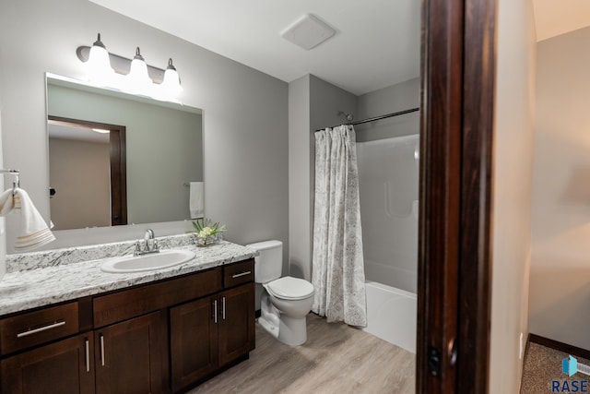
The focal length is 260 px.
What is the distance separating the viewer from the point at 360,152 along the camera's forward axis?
3.08 metres

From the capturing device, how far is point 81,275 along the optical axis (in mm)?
1406

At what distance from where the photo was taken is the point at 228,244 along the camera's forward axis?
7.17 feet

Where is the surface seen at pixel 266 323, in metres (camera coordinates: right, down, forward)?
(-0.26, 1.19, 2.44)

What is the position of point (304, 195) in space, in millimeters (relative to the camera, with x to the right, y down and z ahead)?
(105, -20, 2814)

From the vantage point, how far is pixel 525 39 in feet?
4.38

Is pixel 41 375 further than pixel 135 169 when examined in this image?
No

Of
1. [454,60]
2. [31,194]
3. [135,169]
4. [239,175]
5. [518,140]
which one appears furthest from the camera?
[239,175]

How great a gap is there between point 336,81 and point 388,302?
2.34 m

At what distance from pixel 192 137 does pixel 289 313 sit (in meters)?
1.67

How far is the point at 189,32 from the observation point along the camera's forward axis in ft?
6.65

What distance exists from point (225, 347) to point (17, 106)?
1.94m

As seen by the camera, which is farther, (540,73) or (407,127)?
(407,127)

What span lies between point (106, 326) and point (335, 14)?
2360 mm

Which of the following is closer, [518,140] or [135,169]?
[518,140]

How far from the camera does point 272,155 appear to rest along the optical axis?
110 inches

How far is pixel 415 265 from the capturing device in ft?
8.82

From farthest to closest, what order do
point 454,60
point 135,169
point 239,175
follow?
point 239,175 > point 135,169 > point 454,60

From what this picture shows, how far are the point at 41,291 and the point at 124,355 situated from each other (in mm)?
518

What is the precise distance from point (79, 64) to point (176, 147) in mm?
764

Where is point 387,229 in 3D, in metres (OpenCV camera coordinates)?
(1.05, 0.37, 2.94)

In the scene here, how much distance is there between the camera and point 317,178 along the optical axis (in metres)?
2.74

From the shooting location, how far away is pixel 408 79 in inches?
113
